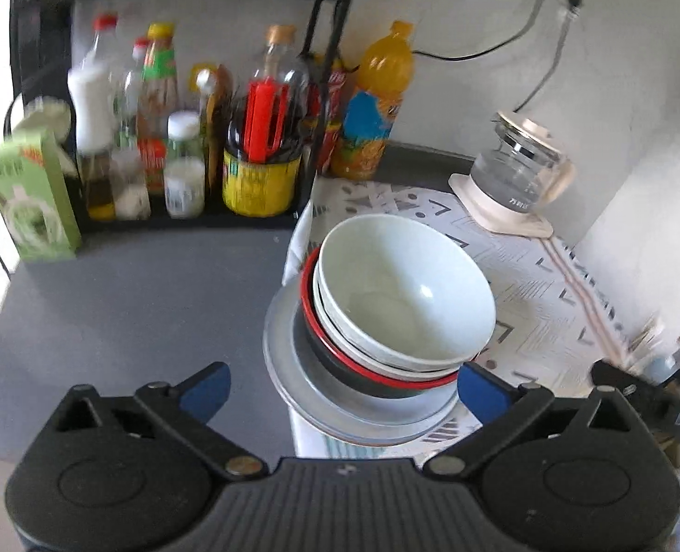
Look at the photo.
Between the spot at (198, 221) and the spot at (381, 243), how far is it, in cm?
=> 25.5 centimetres.
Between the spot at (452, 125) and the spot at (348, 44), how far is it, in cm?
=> 28.9 centimetres.
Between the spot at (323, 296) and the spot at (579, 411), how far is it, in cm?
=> 19.3 centimetres.
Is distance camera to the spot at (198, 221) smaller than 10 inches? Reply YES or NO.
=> NO.
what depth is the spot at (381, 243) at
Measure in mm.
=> 329 millimetres.
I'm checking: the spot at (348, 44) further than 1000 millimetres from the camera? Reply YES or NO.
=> NO.
